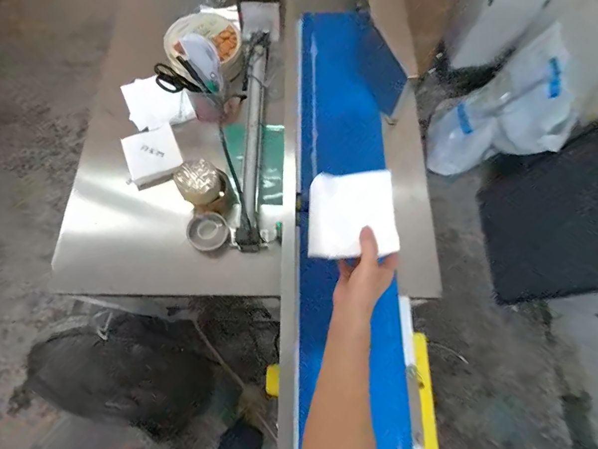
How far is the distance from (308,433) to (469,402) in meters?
1.279

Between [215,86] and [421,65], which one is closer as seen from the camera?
[215,86]

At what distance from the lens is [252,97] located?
799 millimetres

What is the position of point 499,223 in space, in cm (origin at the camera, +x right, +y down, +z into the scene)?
(85.2, -0.3, 143.2)

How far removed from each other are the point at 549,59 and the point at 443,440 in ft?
5.033

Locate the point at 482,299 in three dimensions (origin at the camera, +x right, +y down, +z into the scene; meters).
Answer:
(0.788, 0.320, 1.443)

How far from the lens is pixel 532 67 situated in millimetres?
1255

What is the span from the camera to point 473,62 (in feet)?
5.265

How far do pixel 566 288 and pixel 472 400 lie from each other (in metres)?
0.578

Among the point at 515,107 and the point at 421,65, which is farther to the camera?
the point at 421,65

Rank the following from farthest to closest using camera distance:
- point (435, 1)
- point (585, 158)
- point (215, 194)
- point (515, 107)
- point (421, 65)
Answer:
point (421, 65) > point (435, 1) > point (515, 107) > point (585, 158) > point (215, 194)

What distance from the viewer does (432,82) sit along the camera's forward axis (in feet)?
5.667

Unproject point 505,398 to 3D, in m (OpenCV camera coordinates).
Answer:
(0.796, 0.671, 1.300)

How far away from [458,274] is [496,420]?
58.1 cm

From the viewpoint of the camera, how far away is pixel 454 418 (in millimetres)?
1395

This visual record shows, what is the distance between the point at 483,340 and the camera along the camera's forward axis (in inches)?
55.26

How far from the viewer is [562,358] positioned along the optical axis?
1.189 metres

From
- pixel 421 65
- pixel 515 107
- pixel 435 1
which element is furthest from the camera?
pixel 421 65

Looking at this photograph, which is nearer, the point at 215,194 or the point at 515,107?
the point at 215,194

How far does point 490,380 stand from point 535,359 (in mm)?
191

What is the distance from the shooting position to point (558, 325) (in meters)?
1.214

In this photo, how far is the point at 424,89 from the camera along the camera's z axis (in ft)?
5.767

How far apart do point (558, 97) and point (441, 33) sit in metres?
0.616
